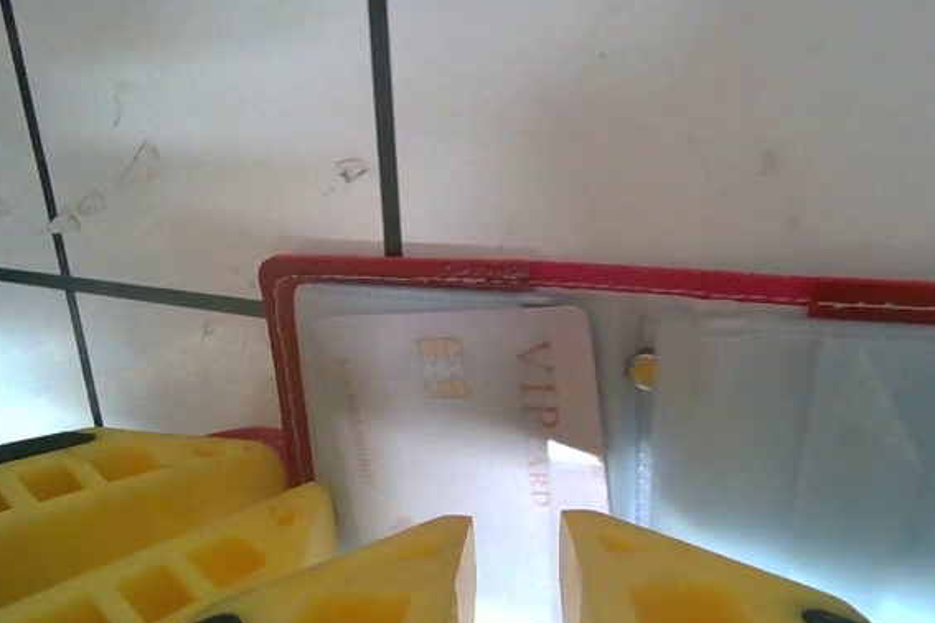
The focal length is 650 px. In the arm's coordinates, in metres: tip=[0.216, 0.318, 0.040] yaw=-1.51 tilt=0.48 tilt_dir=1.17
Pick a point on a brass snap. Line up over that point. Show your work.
Brass snap: pixel (640, 371)
Spot straight below the gripper: (564, 484)
Gap right in the image ≈ 0.012 m
Gap up in the image ≈ 0.021 m
Image right, in the arm's axes = (cos(yaw), sin(yaw)) = (cos(-1.51), sin(-1.51)) = (0.061, -0.998)
Image up, in the arm's axes = (-sin(yaw), cos(yaw)) = (0.998, 0.061)
Move = gap right × image right + gap up × image up = 0.012 × (0.061, -0.998) + 0.021 × (0.998, 0.061) = (0.022, -0.011) m
New position = tip + move = (0.216, 0.318) + (0.022, -0.011) = (0.238, 0.307) m
Length of the move = √(0.022² + (-0.011)²) = 0.025 m
Lined up before moving (within 0.02 m)? 0.025 ≥ 0.02, so no
